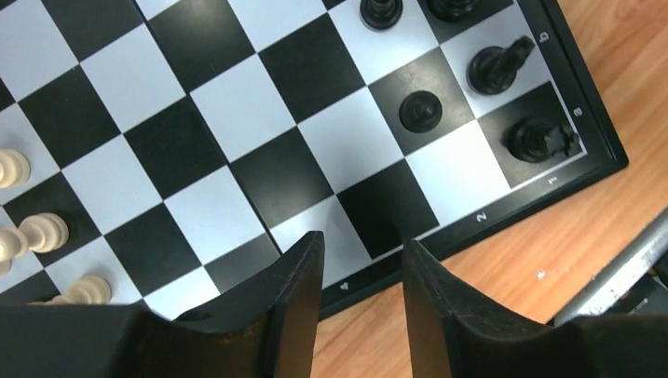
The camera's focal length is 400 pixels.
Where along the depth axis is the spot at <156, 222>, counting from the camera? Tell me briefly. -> 17.3 cm.
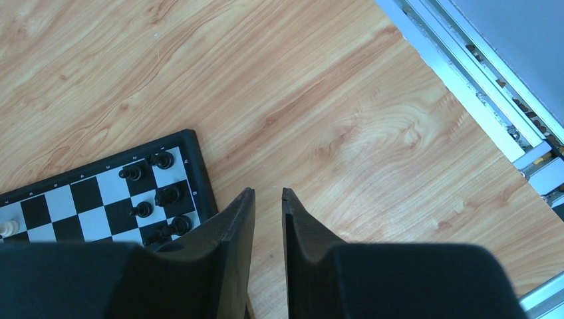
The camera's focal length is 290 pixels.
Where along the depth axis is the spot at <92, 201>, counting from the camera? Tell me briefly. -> 29.1 cm.
